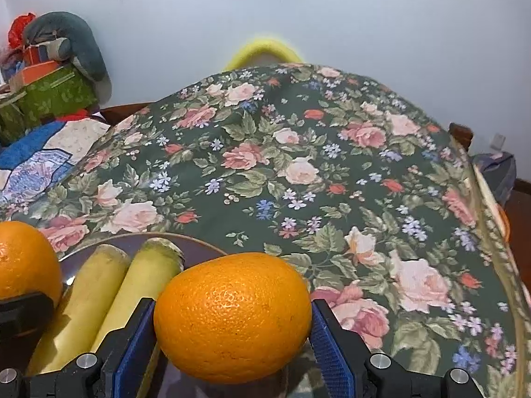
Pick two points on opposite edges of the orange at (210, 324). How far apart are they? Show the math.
Physical span ≈ 5.9 cm
Edges: (157, 338), (310, 300)
Span in pixels = √((310 - 157)² + (338 - 300)²) = 158 px
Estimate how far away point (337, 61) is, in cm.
101.6
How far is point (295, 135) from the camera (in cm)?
33.7
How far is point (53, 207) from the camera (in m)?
0.26
